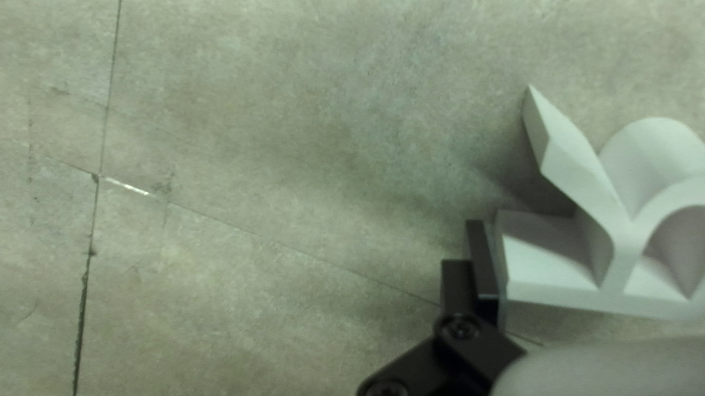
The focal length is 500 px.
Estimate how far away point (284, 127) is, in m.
0.17
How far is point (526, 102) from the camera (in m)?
0.16
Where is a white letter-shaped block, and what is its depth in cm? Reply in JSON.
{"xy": [636, 224], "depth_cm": 13.7}
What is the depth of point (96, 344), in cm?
24.2
